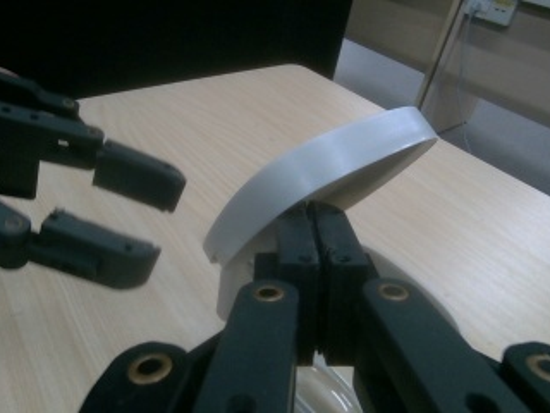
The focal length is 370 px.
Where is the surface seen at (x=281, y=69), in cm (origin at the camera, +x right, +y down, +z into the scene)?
(0.9, -21.8, 59.6)

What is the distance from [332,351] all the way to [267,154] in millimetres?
341

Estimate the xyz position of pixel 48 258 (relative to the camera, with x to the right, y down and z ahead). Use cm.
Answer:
(-8.1, 1.9, 13.3)

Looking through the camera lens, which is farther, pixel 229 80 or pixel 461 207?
pixel 229 80

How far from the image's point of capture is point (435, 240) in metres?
0.335

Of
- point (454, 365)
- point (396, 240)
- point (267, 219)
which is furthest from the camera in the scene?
point (396, 240)

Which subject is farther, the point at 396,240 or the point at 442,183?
the point at 442,183

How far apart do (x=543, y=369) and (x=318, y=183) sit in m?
0.061

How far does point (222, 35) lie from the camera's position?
1084mm

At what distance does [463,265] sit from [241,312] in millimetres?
301

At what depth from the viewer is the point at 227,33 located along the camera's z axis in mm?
1095

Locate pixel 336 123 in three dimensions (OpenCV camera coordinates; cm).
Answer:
(7.8, -10.7, 48.1)

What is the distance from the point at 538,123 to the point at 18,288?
166.3 centimetres

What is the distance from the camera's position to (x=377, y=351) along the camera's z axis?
6.1 cm

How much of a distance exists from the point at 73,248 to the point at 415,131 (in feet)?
0.413

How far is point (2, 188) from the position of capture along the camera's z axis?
17.1cm

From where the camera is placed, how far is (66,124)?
0.516ft

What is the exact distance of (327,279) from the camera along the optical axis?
7.8 cm

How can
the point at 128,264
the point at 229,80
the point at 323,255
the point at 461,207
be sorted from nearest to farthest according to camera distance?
the point at 323,255
the point at 128,264
the point at 461,207
the point at 229,80

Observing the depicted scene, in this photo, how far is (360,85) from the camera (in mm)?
2223

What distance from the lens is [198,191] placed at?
346 millimetres

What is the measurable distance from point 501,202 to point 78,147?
398mm

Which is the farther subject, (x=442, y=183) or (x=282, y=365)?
(x=442, y=183)
